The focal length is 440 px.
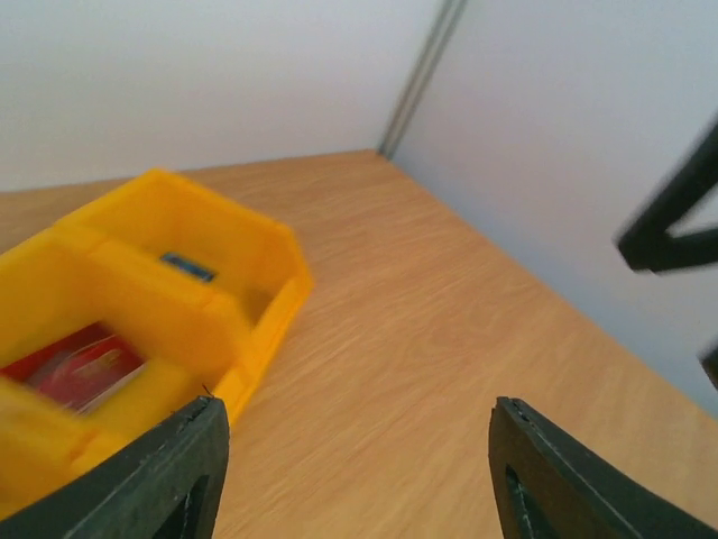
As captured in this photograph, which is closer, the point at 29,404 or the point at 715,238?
the point at 715,238

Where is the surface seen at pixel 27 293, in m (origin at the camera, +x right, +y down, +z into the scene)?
(-0.224, 0.019, 0.297)

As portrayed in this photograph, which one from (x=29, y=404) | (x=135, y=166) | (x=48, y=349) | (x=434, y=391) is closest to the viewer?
(x=29, y=404)

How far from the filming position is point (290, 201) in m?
0.587

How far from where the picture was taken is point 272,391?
1.197 ft

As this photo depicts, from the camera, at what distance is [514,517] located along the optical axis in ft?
0.283

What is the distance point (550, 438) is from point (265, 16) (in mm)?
538

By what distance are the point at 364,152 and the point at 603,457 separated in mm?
587

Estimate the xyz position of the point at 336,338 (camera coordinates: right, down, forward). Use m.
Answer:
(-0.019, 0.071, 0.435)

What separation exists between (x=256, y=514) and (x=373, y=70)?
2.039ft

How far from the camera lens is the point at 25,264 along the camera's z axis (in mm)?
285

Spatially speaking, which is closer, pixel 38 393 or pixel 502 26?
pixel 38 393

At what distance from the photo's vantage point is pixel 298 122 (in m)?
0.646

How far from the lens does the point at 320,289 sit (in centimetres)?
48.0

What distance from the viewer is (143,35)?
41.4cm

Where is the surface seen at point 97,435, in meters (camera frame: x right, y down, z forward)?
(-0.129, 0.084, 0.217)

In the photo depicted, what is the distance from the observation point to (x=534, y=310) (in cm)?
61.1

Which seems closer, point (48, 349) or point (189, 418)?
point (189, 418)

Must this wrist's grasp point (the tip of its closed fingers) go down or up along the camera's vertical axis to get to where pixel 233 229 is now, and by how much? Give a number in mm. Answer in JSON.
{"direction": "up", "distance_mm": 68}

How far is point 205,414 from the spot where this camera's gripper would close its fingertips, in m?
0.032

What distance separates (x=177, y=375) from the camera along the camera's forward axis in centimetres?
33.9

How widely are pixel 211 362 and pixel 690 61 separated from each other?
25.42 inches

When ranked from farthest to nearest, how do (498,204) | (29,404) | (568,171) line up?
(498,204) → (568,171) → (29,404)

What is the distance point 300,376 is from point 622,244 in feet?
0.967

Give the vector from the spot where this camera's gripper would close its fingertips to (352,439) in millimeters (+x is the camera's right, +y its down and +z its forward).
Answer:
(-3, 108, 264)

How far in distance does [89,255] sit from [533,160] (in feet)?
2.032

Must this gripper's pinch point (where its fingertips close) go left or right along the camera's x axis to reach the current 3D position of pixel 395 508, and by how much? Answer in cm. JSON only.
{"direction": "right", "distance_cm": 2.9}
